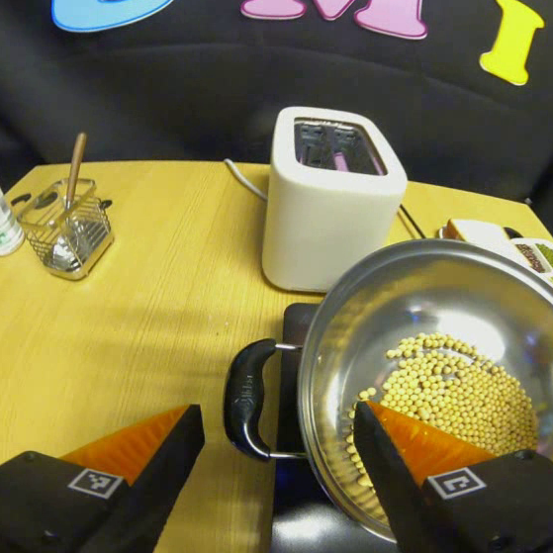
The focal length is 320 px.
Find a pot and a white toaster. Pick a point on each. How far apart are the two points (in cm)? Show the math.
Pot: pixel (430, 286), depth ≈ 25.9 cm
White toaster: pixel (338, 177), depth ≈ 25.4 cm
Gap across the image ≈ 13.5 cm
Depth gap = 25.9 − 25.4 = 0.5 cm
Distance = √(gap across the image² + depth gap²) = √(13.5² + 0.5²) = 13.5 cm
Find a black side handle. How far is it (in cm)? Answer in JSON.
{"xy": [245, 392], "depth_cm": 15.0}
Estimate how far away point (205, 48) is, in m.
0.435
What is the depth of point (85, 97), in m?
0.458
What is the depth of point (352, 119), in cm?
37.2
